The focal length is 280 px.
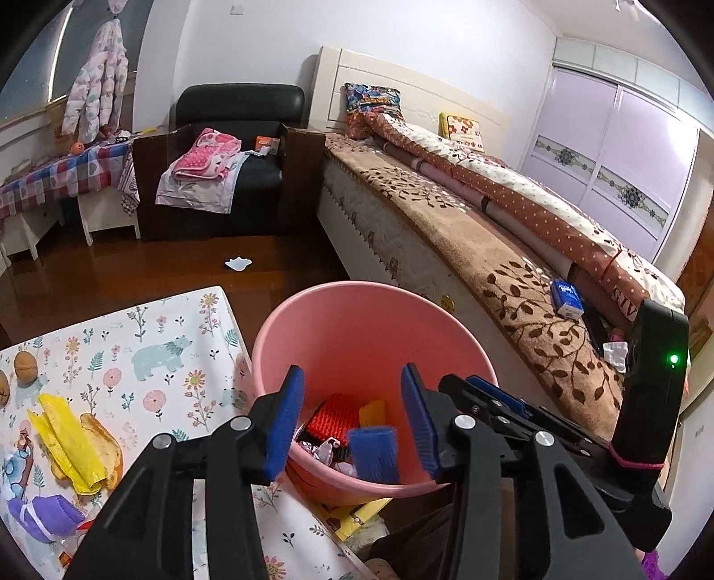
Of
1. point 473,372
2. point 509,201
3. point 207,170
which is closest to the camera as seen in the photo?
point 473,372

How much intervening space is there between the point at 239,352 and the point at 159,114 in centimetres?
186.3

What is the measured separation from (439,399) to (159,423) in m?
0.215

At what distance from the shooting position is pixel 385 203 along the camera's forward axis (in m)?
0.740

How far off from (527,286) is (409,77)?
1.830 meters

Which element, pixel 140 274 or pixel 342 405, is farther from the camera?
pixel 140 274

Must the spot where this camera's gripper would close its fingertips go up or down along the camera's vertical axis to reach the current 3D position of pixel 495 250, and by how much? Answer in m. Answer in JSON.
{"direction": "up", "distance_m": 0.147}

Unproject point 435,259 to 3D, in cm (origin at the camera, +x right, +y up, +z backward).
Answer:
(17.6, 9.5, -58.0)

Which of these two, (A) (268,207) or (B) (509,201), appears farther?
(A) (268,207)

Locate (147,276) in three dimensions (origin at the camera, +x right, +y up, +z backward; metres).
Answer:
(-0.893, 0.114, -0.940)

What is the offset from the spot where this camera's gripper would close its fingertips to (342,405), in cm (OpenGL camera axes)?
(-1.7, -11.6, -25.5)

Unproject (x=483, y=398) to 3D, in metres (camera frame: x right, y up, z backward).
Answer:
(0.079, -0.058, -0.149)

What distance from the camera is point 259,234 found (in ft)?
4.218

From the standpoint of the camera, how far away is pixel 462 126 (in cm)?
166.8

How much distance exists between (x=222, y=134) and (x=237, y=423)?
153.1cm

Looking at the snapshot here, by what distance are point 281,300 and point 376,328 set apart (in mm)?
745

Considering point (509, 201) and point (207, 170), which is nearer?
point (509, 201)

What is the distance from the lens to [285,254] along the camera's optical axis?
1225mm

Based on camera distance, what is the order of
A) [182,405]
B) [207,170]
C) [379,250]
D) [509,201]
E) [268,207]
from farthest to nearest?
[268,207] > [207,170] > [379,250] > [509,201] > [182,405]

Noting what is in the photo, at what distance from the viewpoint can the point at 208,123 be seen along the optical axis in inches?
45.98

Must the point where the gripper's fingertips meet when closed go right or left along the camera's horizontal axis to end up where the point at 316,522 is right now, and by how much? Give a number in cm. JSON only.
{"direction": "left", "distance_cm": 2.6}

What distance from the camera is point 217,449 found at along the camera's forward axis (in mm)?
63

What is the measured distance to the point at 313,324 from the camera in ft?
0.961

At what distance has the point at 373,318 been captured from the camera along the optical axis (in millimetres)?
326

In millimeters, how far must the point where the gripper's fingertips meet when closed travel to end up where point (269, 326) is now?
121

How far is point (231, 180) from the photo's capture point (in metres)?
1.028

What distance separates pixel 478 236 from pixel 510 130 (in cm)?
242.1
